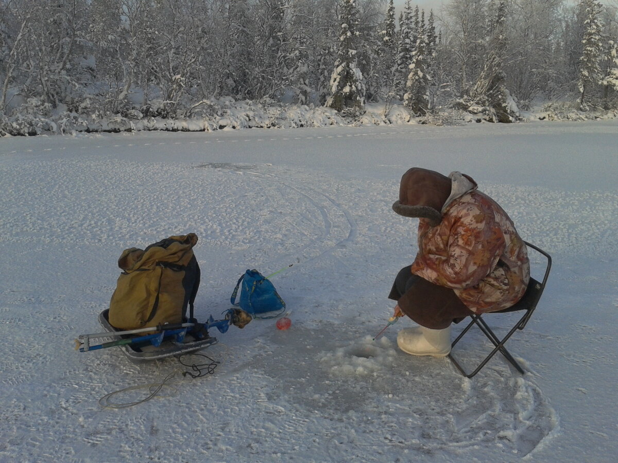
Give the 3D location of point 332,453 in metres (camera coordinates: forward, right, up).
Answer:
(2.22, 0.11, -1.01)

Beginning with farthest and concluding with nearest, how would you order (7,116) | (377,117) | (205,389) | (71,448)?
(377,117)
(7,116)
(205,389)
(71,448)

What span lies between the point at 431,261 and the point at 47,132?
59.0 feet

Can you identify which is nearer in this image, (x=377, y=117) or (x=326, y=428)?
(x=326, y=428)

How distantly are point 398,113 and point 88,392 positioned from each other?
2843 cm

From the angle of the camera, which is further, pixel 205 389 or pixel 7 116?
pixel 7 116

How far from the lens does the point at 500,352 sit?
304 centimetres

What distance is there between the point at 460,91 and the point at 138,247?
36.8 m

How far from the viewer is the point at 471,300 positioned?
8.63 feet

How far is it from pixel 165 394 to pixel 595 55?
145ft

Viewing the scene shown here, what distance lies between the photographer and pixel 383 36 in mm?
38812

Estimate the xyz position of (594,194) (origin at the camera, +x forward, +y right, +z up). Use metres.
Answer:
(7.67, 4.45, 0.58)

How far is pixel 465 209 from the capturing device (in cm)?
250

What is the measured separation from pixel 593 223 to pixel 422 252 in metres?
4.39

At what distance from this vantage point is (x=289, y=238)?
5445mm

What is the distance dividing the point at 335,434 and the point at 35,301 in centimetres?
268

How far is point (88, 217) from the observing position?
603cm

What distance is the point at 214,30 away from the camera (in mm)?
26188

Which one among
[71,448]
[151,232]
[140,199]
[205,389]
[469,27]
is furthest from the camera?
[469,27]

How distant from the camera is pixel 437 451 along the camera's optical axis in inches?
87.7

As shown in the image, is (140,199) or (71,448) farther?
(140,199)

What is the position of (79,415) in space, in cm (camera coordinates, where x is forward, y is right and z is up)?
(246, -115, -92)

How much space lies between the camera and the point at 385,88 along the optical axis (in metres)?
36.2
